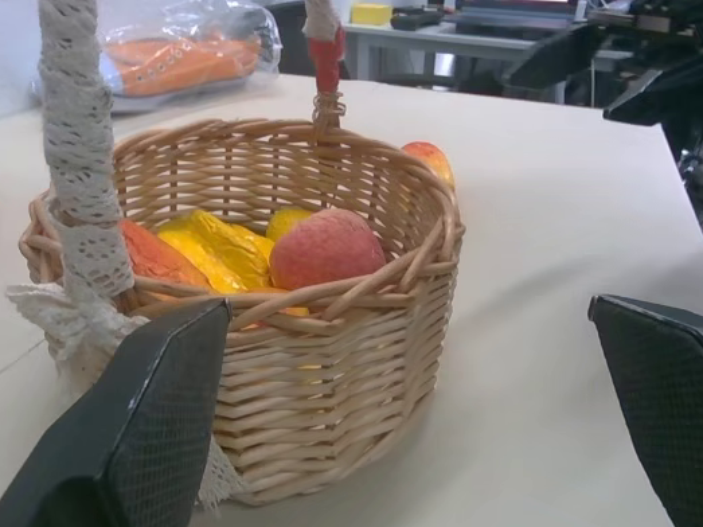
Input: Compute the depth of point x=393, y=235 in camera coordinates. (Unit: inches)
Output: 12 in
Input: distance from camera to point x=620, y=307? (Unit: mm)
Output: 91 mm
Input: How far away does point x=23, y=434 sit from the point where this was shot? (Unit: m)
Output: 0.25 m
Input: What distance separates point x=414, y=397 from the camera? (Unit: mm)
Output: 246 mm
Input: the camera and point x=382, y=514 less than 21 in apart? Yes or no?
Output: Yes
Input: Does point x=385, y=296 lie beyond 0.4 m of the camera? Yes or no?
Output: No
